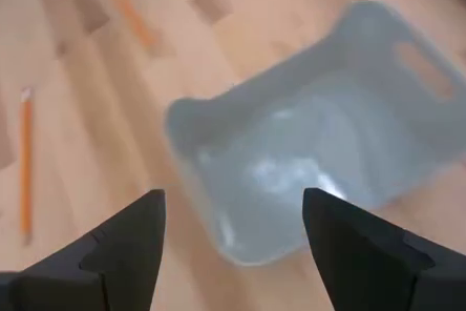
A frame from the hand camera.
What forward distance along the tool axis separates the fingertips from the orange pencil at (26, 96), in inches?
about 12.2 in
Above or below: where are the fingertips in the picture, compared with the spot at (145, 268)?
above
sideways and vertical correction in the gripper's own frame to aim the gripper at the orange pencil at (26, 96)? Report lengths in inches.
left: 8.8 in, then down: 1.5 in
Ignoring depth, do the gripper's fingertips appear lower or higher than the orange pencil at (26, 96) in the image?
lower
